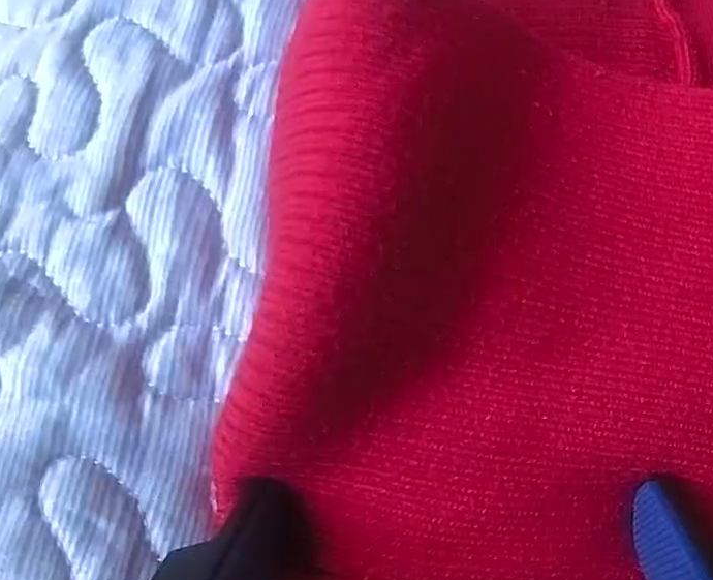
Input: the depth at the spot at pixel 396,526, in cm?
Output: around 10.6 cm
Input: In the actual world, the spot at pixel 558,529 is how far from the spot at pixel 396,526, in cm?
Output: around 2.9 cm
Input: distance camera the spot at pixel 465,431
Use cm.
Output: around 10.7 cm
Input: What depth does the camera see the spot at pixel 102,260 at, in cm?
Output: around 12.7 cm
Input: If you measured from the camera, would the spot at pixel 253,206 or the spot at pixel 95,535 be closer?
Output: the spot at pixel 95,535
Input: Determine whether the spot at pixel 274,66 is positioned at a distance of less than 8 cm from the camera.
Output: no
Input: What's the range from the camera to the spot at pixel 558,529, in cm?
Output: around 10.4 cm
